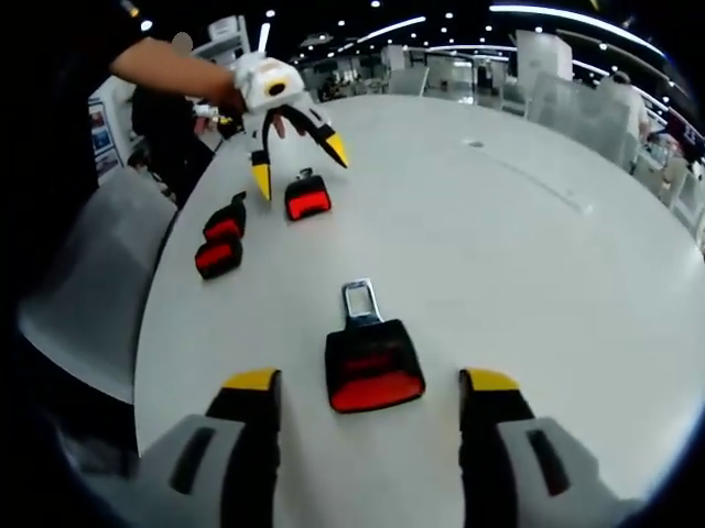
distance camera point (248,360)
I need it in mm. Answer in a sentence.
The range from the camera to point (248,360) is 149 millimetres.
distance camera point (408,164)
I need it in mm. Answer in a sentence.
The range from the camera to point (408,164) is 330 millimetres.
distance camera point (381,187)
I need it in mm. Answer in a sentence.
The range from the camera to point (381,187) is 285 millimetres.
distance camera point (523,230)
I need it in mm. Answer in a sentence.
The range from the camera to point (523,230) is 198 millimetres.
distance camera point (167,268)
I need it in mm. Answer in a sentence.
The range from the camera to point (167,268) is 251 millimetres.
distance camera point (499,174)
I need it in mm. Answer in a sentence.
The range from the camera to point (499,174) is 285 millimetres.
